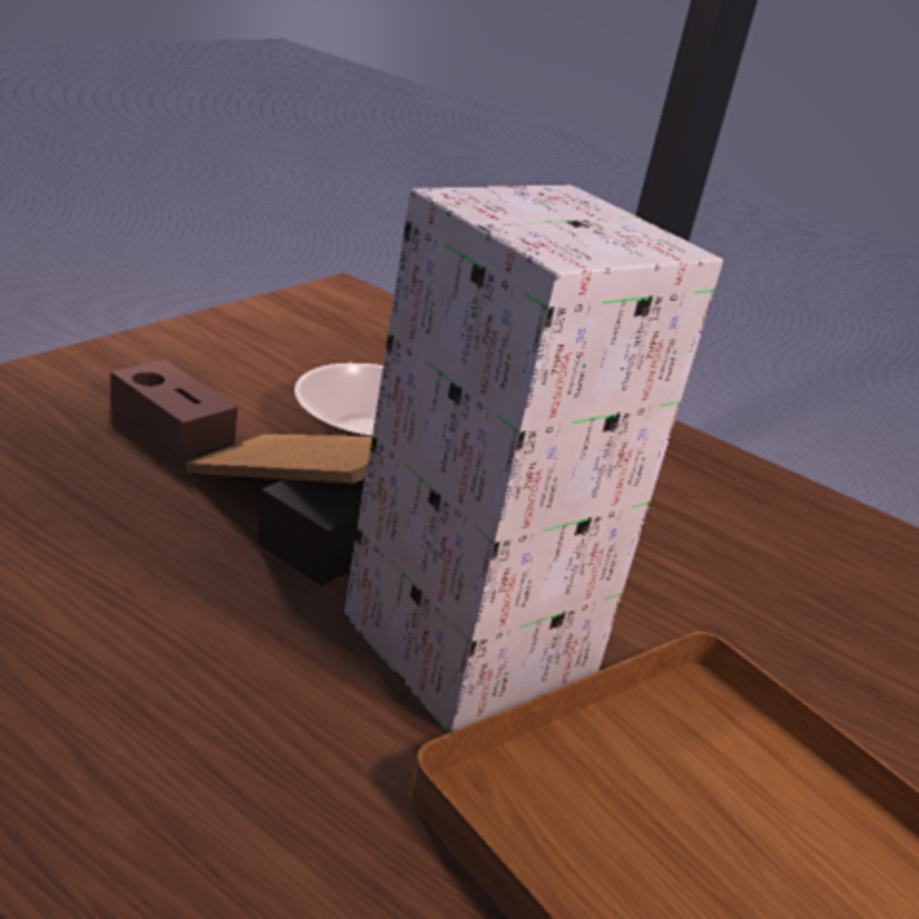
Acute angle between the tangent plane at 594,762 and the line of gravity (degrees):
90
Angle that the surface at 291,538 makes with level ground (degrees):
90
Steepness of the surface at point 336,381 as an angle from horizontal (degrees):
46
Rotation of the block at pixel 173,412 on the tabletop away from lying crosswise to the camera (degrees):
42
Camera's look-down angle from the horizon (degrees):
29
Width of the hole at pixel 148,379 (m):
0.02
